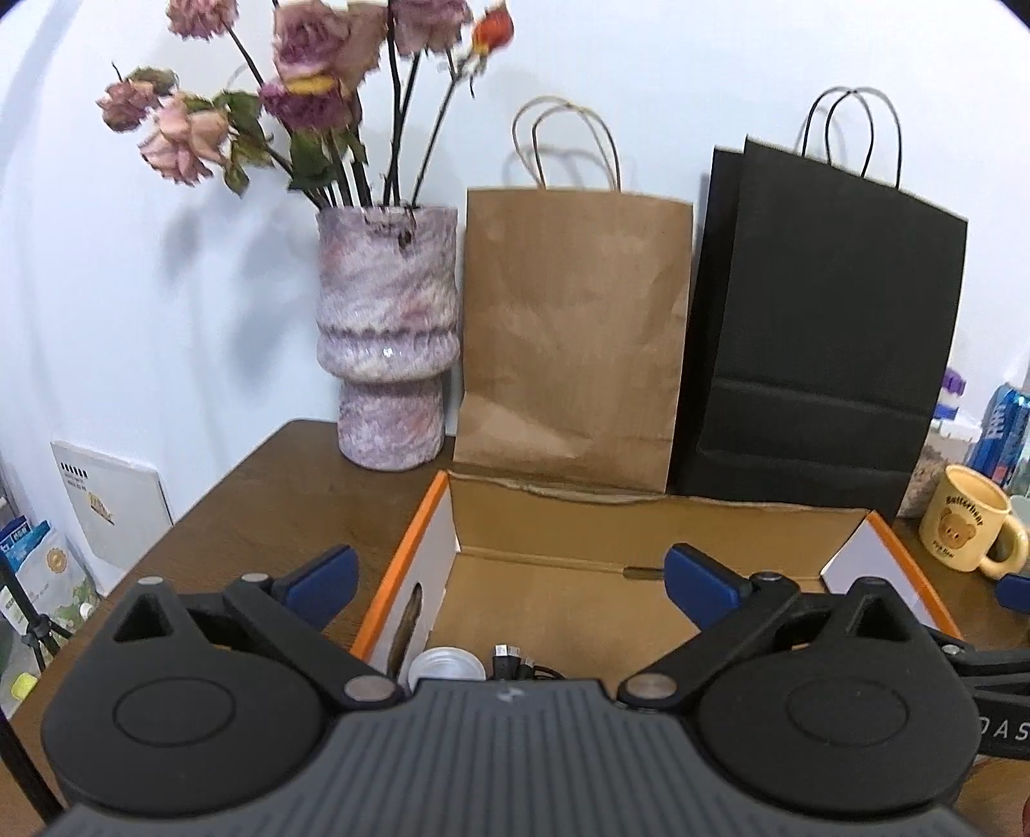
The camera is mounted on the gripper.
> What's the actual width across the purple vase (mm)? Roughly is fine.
~124 millimetres
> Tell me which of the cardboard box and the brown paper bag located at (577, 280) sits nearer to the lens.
The cardboard box
